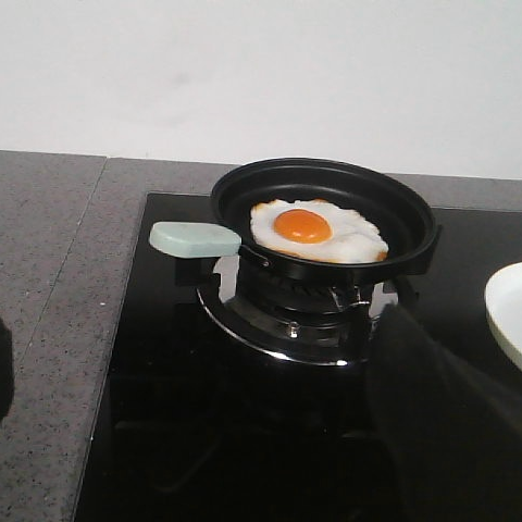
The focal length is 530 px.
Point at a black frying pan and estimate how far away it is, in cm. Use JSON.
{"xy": [359, 187], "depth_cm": 46.2}
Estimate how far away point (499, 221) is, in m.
0.582
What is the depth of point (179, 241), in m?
0.293
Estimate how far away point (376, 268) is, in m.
0.340
